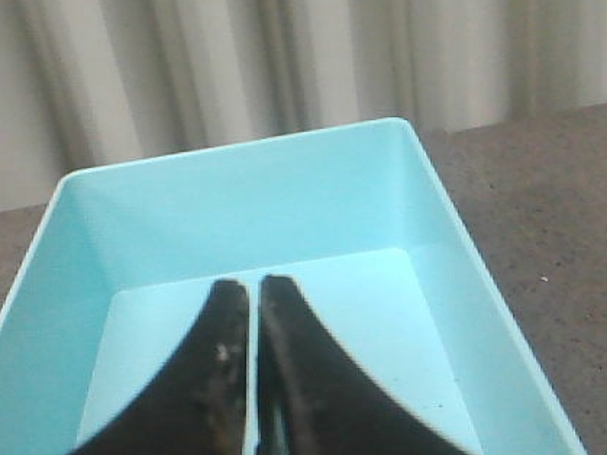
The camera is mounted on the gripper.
[request] How far are the spot at pixel (209, 113) and the spot at pixel (291, 126) from each other? I need it in meters. A rough figure will do.
[reply] About 0.08 meters.
[request] Measure how far the spot at pixel (296, 60) and the spot at pixel (438, 5) are from each other. I need it in meters. A rough figure will do.
[reply] Estimated: 0.14 meters.
[request] The spot at pixel (428, 136) to the spot at pixel (370, 300), how far? I need it in meters. A rough figure will do.
[reply] The distance is about 0.26 meters.
[request] Would you say the spot at pixel (370, 300) or the spot at pixel (183, 74) is farther from the camera?
[reply] The spot at pixel (183, 74) is the farther one.
[request] Depth estimate for the spot at pixel (428, 136), please. I need it in meters. A rough figure will do.
[reply] Approximately 0.69 meters.
[request] How far does the spot at pixel (296, 60) lie from the point of view of this shot? I need it in meters. A rough figure will do.
[reply] I'd estimate 0.65 meters.
